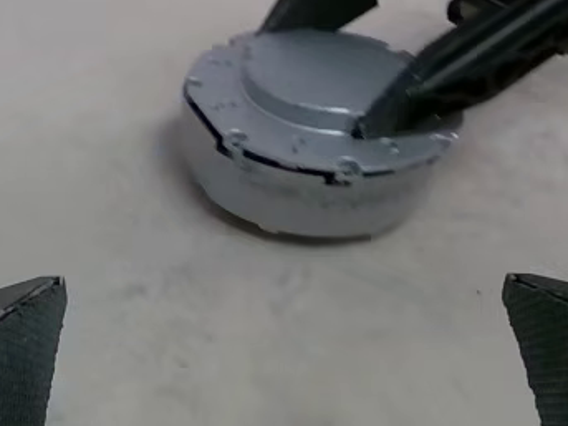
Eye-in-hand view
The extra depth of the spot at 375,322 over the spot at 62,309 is 10 centimeters.
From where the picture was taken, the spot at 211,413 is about 17 centimeters away.
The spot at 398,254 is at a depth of 22 centimeters.
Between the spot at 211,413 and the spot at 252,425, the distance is 1 centimeter.
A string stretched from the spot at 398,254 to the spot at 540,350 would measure 13 centimeters.
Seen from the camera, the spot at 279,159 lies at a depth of 19 centimeters.
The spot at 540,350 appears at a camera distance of 10 centimeters.
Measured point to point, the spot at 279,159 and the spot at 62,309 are 11 centimeters apart.
